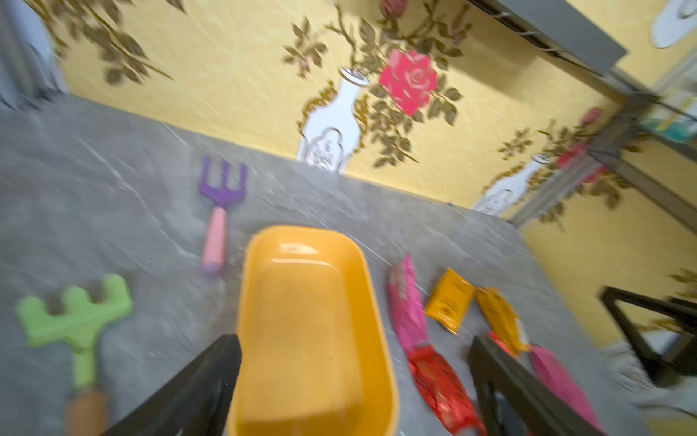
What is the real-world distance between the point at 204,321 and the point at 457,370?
0.368 m

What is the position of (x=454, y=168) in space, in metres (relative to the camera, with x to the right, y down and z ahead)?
(0.286, -0.111, 0.665)

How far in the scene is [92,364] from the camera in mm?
226

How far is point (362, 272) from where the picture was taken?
0.356 m

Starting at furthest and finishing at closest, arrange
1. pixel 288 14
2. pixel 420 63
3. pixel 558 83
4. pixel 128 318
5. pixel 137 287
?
pixel 558 83 → pixel 420 63 → pixel 288 14 → pixel 137 287 → pixel 128 318

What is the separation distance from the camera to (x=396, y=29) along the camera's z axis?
17.56 inches

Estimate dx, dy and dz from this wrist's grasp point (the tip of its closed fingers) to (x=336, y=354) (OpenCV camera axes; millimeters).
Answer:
(-18, 127, 226)

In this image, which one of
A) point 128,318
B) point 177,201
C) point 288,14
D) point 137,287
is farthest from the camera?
point 288,14

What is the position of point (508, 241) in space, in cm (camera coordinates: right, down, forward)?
(46.1, 8.1, 70.6)

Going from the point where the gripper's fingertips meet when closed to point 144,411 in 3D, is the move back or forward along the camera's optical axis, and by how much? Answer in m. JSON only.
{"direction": "back", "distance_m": 0.035}

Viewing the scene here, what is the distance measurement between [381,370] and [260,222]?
0.282 metres

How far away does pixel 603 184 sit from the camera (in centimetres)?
63.6

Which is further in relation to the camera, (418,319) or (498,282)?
(498,282)

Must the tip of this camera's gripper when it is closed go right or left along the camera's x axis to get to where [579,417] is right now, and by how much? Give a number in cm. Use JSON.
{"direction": "right", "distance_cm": 5.6}

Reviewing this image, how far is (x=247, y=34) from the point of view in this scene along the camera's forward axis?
1.394ft

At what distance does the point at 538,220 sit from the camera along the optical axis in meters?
0.766

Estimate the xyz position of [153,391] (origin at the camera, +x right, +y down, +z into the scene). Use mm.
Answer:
(-193, 166, 238)

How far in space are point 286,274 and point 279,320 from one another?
0.064 m

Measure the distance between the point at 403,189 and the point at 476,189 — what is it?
22.5cm

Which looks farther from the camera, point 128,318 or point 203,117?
point 203,117

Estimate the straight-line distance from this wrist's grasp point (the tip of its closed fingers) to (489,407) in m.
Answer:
0.051

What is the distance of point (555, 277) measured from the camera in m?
0.685

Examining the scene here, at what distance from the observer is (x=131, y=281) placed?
0.959 feet

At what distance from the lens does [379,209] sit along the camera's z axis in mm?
574

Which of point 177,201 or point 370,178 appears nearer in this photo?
point 177,201

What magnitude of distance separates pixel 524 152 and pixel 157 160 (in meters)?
0.843

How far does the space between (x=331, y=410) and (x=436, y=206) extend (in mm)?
529
